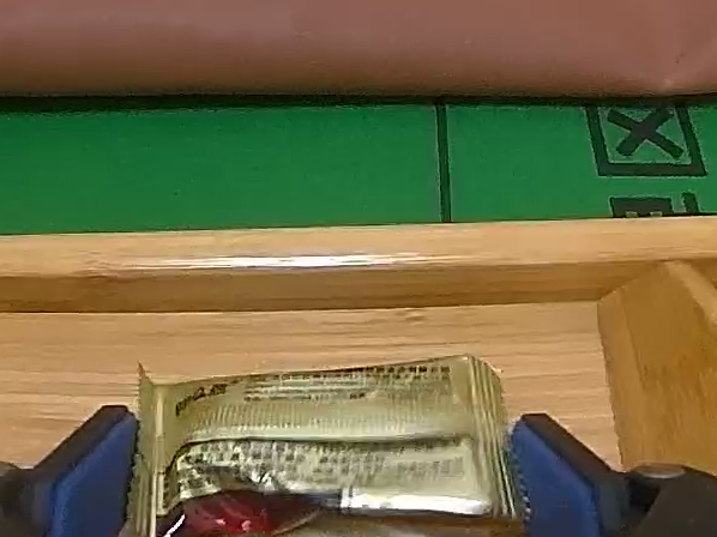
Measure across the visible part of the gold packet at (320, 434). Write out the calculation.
Real span ~ 2.3 cm
Edge pixels: (318, 371), (324, 510)
Span in pixels = sqrt((324 - 318)**2 + (510 - 371)**2) = 139 px
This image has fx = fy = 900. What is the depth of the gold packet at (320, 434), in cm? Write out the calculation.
Depth = focal length * real span / span in pixels = 900 * 2.3 / 139 = 14.9 cm
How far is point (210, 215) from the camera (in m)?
0.238
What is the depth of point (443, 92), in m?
0.255
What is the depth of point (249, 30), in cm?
24.7
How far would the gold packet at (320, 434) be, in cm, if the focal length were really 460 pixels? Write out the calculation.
Depth = focal length * real span / span in pixels = 460 * 2.3 / 139 = 7.6 cm
